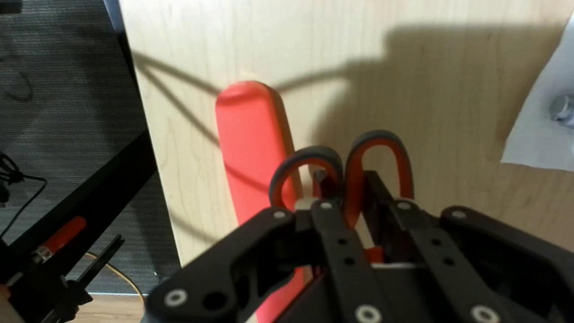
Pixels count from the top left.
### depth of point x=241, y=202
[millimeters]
~214 millimeters

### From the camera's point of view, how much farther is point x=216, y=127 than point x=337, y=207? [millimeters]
~83 millimeters

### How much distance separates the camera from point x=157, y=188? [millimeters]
~1207 millimeters

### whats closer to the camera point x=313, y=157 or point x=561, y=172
point x=313, y=157

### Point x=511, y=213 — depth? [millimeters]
~225 millimeters

